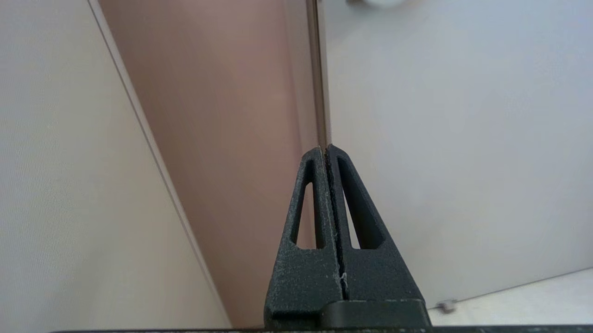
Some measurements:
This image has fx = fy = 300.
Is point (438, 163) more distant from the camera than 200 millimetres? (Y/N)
Y

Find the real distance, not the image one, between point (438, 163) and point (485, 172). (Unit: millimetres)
119 millimetres

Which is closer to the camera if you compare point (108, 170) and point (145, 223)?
point (108, 170)

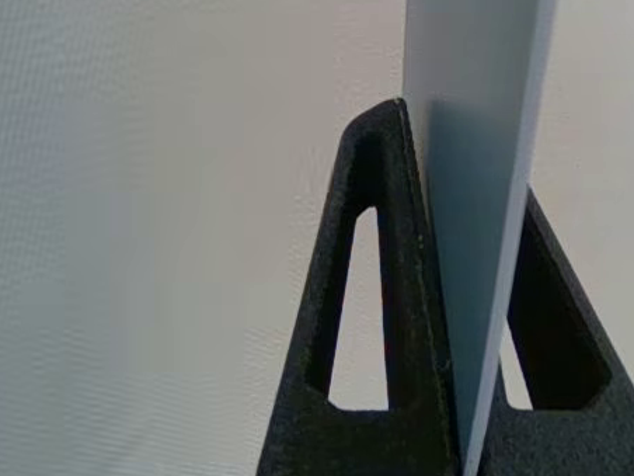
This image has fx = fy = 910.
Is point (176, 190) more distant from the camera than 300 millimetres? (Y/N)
N

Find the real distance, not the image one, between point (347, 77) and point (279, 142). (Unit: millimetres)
30 millimetres

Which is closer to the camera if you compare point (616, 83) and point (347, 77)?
point (347, 77)

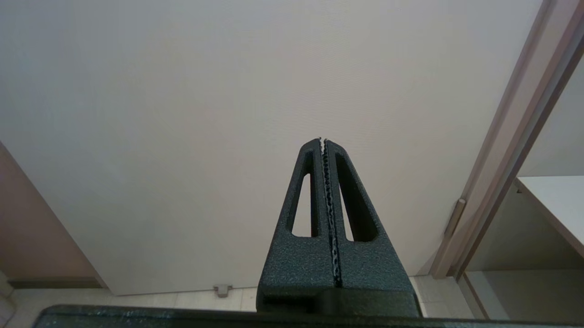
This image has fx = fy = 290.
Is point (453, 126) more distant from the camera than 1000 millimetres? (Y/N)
N

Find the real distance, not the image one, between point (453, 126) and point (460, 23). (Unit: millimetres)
187 millimetres

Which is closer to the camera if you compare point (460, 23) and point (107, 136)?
point (460, 23)

